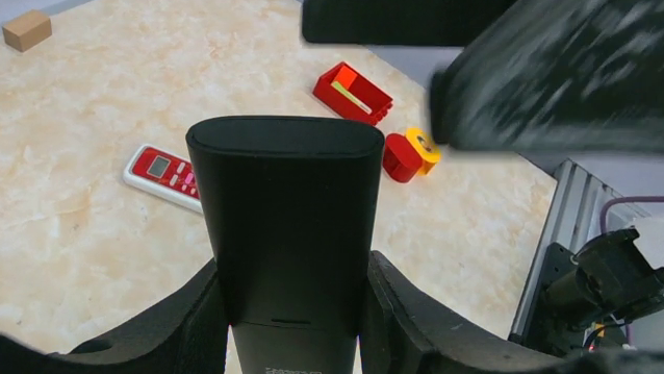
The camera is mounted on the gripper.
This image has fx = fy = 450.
> Keeping the small wooden block at pixel x=26, y=28 where it is, which way must the red-and-white remote at pixel x=162, y=173 be moved to reach it, right or left?
[1] right
[2] left
2
> The black remote at pixel x=287, y=233 is the goal; which way does the red box at pixel x=353, y=94 move relative to the camera: farther or closer?
[1] farther
[2] closer
2
> In relation to the red-and-white remote at pixel x=162, y=173, is the red box at pixel x=353, y=94 right or left in the image?
[1] right
[2] left
1
> Which direction, right or left, gets the black remote at pixel x=287, y=233 over to the small wooden block at pixel x=26, y=28?
[1] right
[2] left
2
> If the black remote at pixel x=287, y=233 stays put, does the red-and-white remote at pixel x=162, y=173 need a nudge closer to the camera or farther from the camera to meet it?
[1] closer
[2] farther
1
> Picture-wise, does getting the red-and-white remote at pixel x=162, y=173 to the black remote at pixel x=287, y=233 require moving it down or up?
[1] up
[2] down
2
